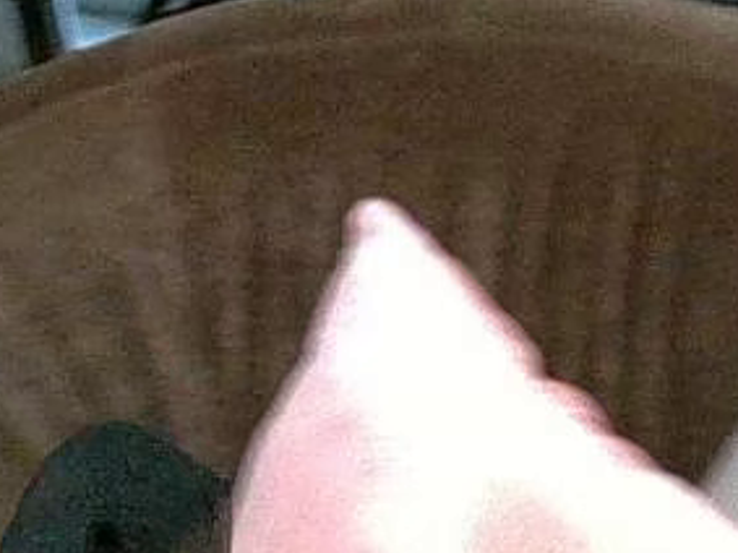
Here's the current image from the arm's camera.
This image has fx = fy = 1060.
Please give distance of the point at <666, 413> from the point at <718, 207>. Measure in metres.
0.110 m
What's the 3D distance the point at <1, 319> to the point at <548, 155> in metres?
0.318 m
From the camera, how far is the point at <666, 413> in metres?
0.553 m
